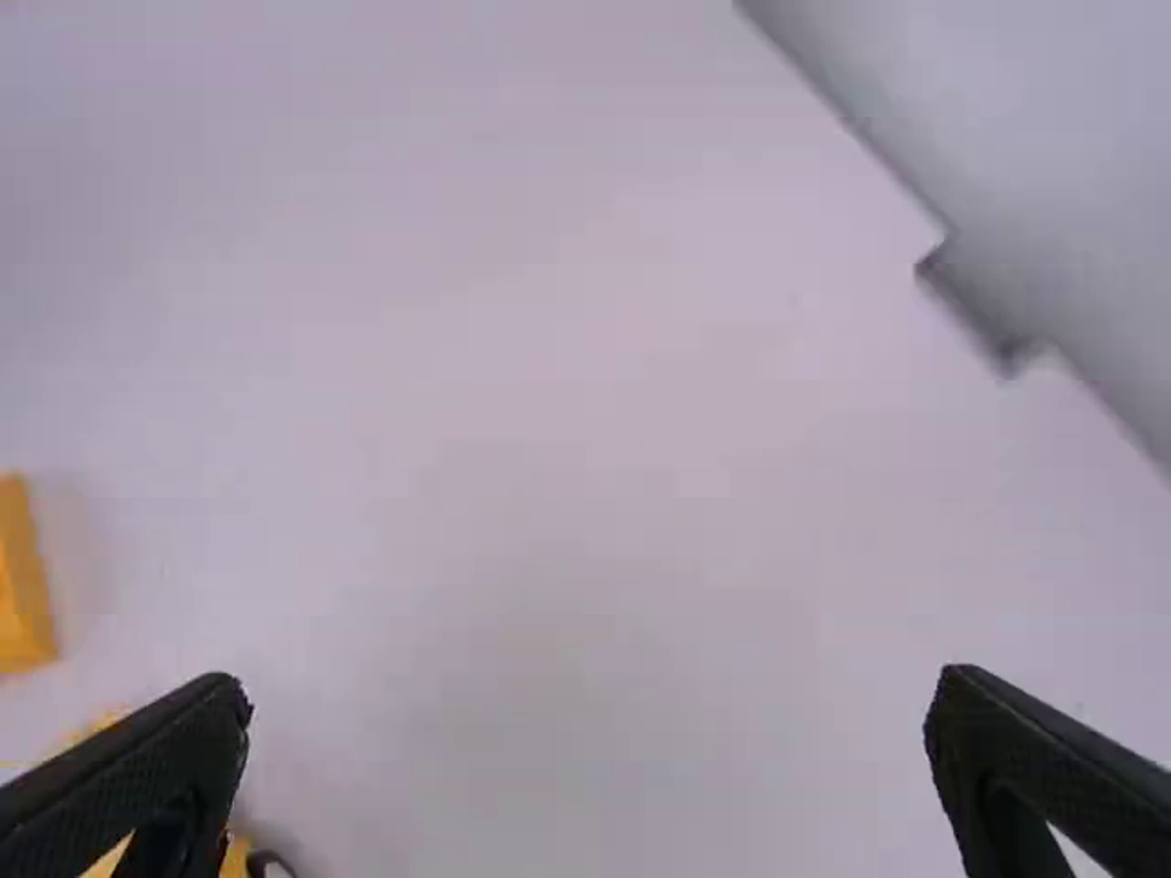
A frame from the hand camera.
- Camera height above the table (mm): 256
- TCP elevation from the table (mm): 157
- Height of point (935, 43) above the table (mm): 39
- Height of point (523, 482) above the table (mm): 0
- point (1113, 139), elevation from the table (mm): 63
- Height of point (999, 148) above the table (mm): 28
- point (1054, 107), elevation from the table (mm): 56
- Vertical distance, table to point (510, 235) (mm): 0
